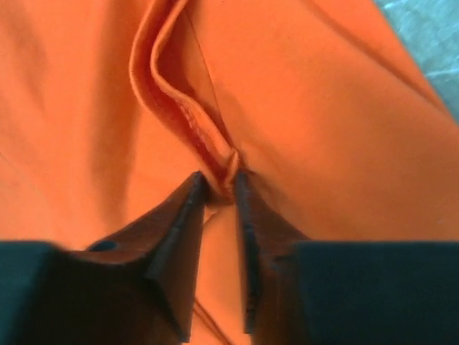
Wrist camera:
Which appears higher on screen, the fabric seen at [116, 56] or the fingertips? The fabric seen at [116, 56].
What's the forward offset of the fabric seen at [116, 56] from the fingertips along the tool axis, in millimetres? 38 millimetres.
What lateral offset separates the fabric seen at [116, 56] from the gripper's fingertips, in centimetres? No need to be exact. 4 centimetres left.
